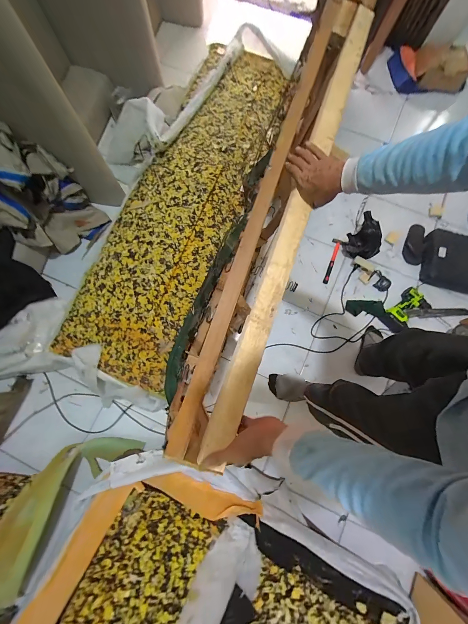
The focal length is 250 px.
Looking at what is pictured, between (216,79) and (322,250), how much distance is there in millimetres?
1101

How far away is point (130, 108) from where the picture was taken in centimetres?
120.3

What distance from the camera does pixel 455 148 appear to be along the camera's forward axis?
0.351 metres

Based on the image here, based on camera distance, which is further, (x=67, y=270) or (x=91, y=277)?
(x=67, y=270)

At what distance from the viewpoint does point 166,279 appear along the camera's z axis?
1.091m

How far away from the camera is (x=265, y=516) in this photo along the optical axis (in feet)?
3.069

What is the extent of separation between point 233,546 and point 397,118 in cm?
248.4

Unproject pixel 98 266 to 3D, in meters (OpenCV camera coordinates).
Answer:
(-0.607, -0.202, 1.106)

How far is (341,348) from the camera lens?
1.204 metres

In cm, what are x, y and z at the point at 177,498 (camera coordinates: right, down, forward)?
(-21.3, 70.0, 92.4)

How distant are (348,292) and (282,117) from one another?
38.92 inches

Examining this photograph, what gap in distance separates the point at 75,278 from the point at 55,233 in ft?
0.778

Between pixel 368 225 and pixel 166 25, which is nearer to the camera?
pixel 368 225

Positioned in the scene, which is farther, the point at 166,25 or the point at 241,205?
the point at 166,25

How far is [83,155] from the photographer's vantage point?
1.101 meters

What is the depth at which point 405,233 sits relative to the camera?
1.389 meters

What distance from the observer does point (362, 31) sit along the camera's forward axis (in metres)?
0.726

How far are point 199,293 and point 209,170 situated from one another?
2.049ft

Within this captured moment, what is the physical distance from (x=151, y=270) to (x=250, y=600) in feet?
4.221

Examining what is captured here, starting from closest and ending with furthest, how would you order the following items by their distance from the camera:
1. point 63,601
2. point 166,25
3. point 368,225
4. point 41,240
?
1. point 63,601
2. point 41,240
3. point 368,225
4. point 166,25

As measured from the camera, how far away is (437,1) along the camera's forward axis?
1.391 metres

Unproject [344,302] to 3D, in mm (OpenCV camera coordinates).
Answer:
(567, -50, 1267)

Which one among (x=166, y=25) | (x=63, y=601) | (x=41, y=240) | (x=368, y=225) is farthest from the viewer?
(x=166, y=25)
